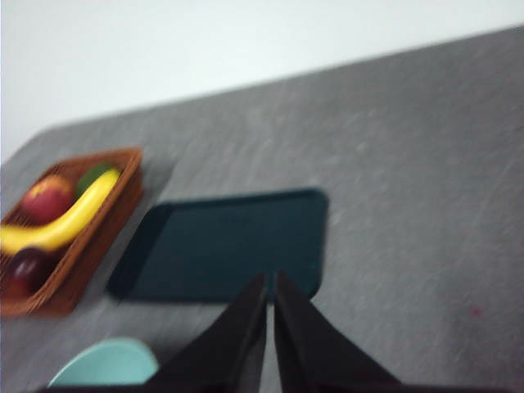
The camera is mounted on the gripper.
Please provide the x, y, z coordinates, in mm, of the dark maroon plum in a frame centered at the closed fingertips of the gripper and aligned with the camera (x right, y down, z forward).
(-286, 55, 315)
